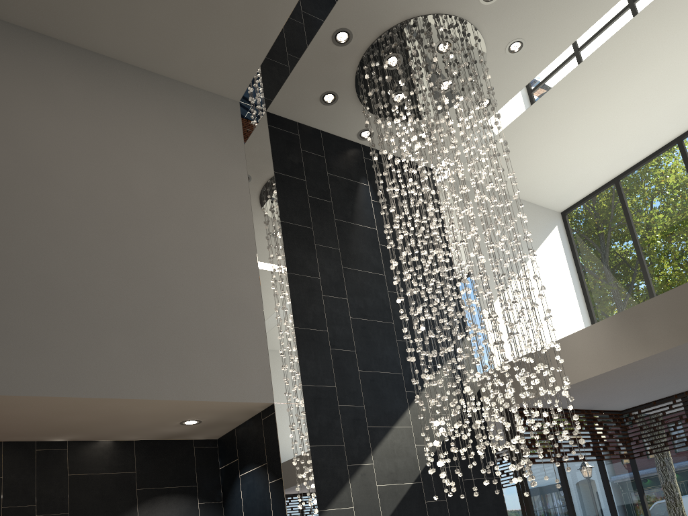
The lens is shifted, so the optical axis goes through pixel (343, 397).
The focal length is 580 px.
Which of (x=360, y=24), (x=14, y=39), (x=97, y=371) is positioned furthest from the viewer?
(x=360, y=24)

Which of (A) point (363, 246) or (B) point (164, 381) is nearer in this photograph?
(B) point (164, 381)

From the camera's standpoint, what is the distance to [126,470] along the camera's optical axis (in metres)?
5.37

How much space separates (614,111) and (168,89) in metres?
4.96

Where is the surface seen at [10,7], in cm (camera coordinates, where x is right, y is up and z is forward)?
(-261, 305, 453)

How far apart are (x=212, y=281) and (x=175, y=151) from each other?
127 centimetres

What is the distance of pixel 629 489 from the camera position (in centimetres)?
754

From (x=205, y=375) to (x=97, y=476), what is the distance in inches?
59.8

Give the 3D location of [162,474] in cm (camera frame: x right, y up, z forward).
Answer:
(-174, -74, 555)

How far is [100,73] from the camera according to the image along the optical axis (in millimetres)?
4978

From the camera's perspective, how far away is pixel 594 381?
593cm

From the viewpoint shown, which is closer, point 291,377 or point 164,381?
point 164,381

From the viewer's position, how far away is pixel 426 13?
5.12 meters

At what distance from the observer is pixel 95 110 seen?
15.9 ft

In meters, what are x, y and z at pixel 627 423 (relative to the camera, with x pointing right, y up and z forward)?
(3.82, -0.36, 7.81)

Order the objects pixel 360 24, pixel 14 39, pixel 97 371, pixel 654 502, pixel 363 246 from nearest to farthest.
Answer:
pixel 97 371
pixel 14 39
pixel 360 24
pixel 363 246
pixel 654 502

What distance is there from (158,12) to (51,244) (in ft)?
7.12

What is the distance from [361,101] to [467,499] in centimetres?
412

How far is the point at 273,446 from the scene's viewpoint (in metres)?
4.95

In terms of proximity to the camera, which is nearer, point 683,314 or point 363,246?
point 683,314

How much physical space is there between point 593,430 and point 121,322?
571cm

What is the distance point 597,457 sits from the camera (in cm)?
732

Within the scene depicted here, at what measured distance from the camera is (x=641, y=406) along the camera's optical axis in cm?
762
